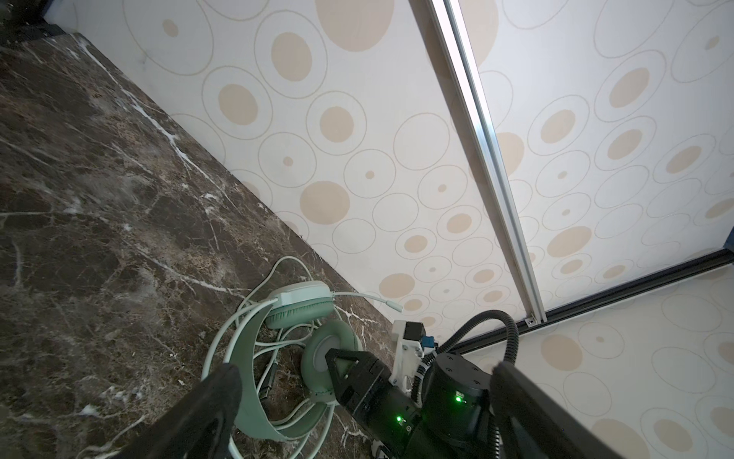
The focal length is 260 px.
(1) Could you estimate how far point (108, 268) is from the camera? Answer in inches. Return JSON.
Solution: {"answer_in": 9.9}
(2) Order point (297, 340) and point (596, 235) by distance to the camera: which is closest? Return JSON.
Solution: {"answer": "point (297, 340)"}
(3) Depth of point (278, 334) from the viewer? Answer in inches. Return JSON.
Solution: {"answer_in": 15.7}
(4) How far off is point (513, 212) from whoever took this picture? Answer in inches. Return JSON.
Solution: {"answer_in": 21.6}
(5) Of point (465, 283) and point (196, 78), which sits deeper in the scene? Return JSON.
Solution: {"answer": "point (465, 283)"}
